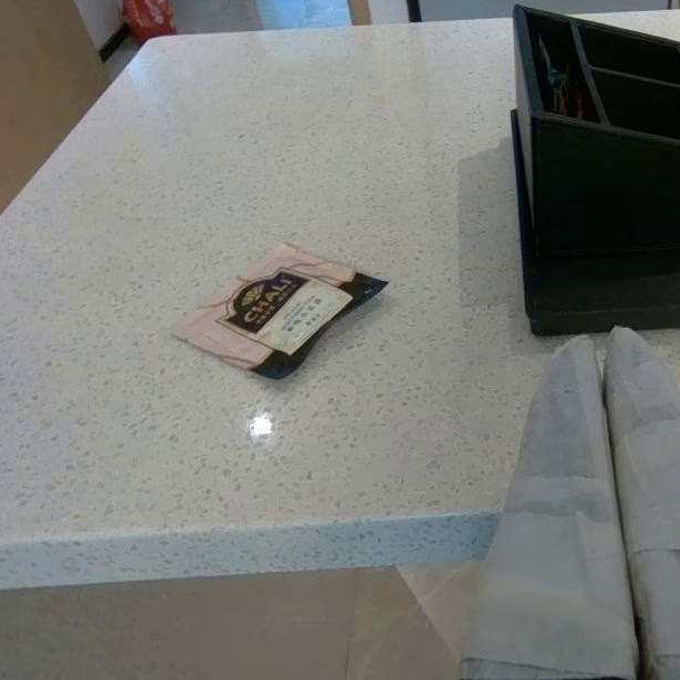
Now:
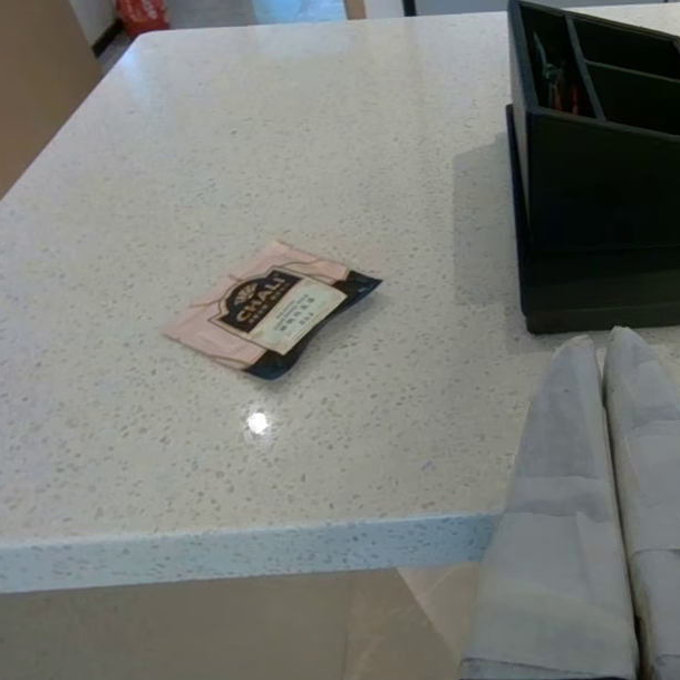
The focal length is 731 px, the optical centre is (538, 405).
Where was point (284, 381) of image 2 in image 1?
[291, 381]
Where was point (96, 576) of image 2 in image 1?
[105, 572]
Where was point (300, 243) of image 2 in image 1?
[306, 245]
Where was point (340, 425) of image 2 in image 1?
[346, 424]
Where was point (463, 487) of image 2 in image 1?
[467, 486]
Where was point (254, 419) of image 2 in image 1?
[261, 418]
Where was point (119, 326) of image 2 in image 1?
[128, 326]
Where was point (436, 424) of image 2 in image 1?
[441, 423]
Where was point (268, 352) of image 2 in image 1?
[275, 353]
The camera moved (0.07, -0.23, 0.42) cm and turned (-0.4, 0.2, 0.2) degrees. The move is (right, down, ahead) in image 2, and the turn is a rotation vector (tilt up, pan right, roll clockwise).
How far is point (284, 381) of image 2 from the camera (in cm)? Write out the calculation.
Same point in image 1: (291, 381)
Lens distortion: small
Without the rotation = (291, 381) rotated by (0.4, -0.2, -0.2) degrees = (288, 377)
Parallax in x = 288 - 284 = 4 px, too small to triangulate
Depth by eye ≈ 36.7 cm
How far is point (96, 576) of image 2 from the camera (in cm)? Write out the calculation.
Same point in image 1: (105, 572)
Lens distortion: small
Without the rotation = (105, 572) rotated by (0.4, -0.2, -0.2) degrees = (103, 568)
Parallax in y = 568 - 576 = -8 px, too small to triangulate
Depth by eye ≈ 32.0 cm
